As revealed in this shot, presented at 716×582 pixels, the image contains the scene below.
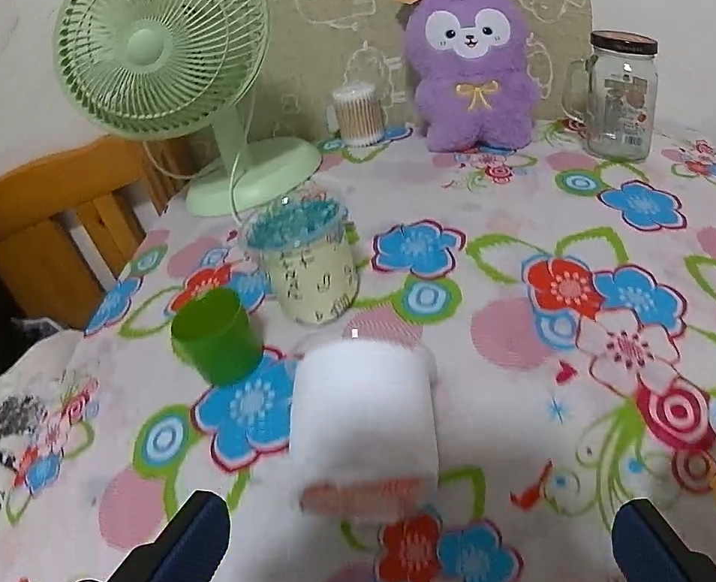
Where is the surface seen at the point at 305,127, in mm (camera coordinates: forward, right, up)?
(615, -77, 229)

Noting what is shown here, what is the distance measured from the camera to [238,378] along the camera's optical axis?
302mm

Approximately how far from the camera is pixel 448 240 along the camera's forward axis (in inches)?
14.76

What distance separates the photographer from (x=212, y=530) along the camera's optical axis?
98 mm

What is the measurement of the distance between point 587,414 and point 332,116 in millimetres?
505

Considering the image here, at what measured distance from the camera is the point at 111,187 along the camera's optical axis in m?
0.642

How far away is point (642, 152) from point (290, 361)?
42.3cm

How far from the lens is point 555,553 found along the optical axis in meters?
0.173

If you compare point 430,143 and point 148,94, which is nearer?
point 148,94

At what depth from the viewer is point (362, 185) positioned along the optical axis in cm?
48.5

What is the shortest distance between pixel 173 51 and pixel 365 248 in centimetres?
25.6

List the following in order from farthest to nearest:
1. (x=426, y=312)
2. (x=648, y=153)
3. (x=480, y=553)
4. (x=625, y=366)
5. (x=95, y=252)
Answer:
(x=95, y=252) > (x=648, y=153) > (x=426, y=312) > (x=625, y=366) > (x=480, y=553)

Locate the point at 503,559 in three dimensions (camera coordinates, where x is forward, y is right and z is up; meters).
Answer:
(0.178, 0.065, -0.122)

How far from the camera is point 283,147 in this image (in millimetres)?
567

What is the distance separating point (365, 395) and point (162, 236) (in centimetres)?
40.8

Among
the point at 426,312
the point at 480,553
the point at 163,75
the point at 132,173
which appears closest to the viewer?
the point at 480,553

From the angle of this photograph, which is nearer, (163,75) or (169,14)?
(169,14)

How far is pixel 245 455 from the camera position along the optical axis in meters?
0.257

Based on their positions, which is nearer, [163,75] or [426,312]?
[426,312]

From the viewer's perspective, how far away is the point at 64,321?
33.59 inches

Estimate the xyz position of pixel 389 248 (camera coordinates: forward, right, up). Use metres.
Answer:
(0.382, 0.026, 0.036)

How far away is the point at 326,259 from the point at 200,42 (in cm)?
24.7

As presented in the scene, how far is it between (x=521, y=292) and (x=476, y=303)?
0.110ft
